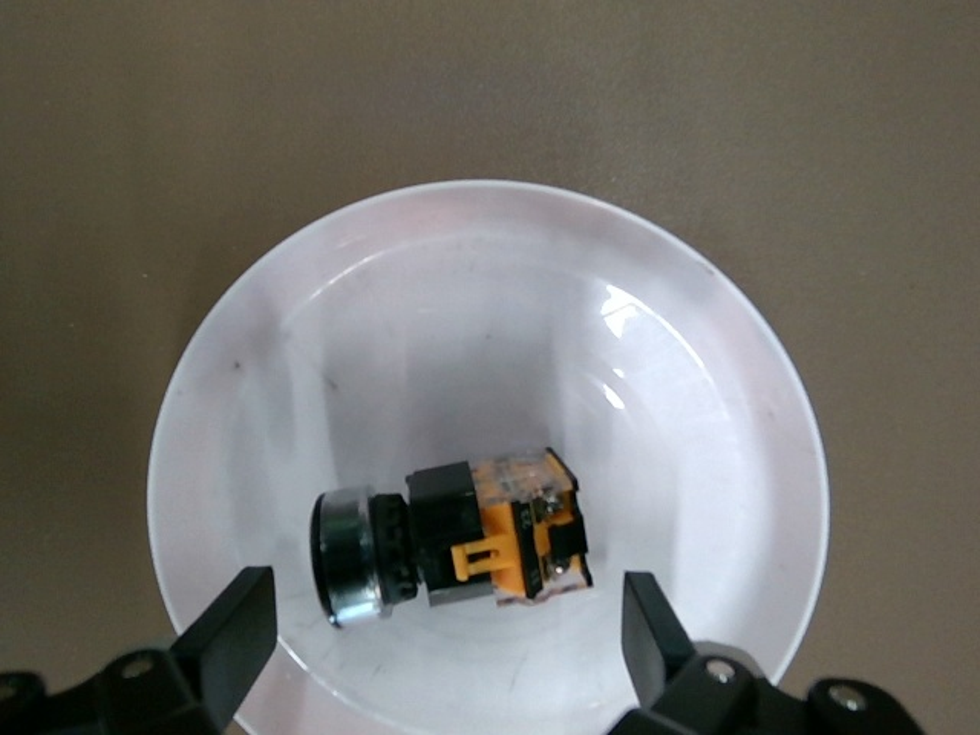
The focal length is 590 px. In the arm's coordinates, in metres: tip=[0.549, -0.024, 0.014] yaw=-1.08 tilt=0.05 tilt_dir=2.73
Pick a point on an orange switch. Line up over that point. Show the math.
Orange switch: pixel (487, 542)
Where the gripper would land: (454, 585)
Error right in the image ≈ 0.009 m
Error up in the image ≈ 0.020 m
Image right, in the arm's axes = (cos(yaw), sin(yaw)) = (cos(-1.08), sin(-1.08)) = (0.471, -0.882)
Image up, in the arm's axes = (-sin(yaw), cos(yaw)) = (0.882, 0.471)
Move = error right * image right + error up * image up = 0.009 * (0.471, -0.882) + 0.020 * (0.882, 0.471) = (0.022, 0.001) m
Target = tip + move = (0.549, -0.024) + (0.022, 0.001) = (0.571, -0.023) m
Length of the move = sqrt(0.022^2 + 0.001^2) = 0.022 m
Lined up before moving (within 0.02 m)? 0.022 >= 0.02, so no
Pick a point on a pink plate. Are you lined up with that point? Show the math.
Pink plate: pixel (460, 307)
Where the gripper would land: (454, 585)
Error right in the image ≈ 0.001 m
Error up in the image ≈ 0.076 m
Image right, in the arm's axes = (cos(yaw), sin(yaw)) = (cos(-1.08), sin(-1.08)) = (0.471, -0.882)
Image up, in the arm's axes = (-sin(yaw), cos(yaw)) = (0.882, 0.471)
Move = error right * image right + error up * image up = 0.001 * (0.471, -0.882) + 0.076 * (0.882, 0.471) = (0.068, 0.035) m
Target = tip + move = (0.549, -0.024) + (0.068, 0.035) = (0.617, 0.011) m
Length of the move = sqrt(0.068^2 + 0.035^2) = 0.076 m
Lined up (within 0.02 m)? 0.076 >= 0.02, so no
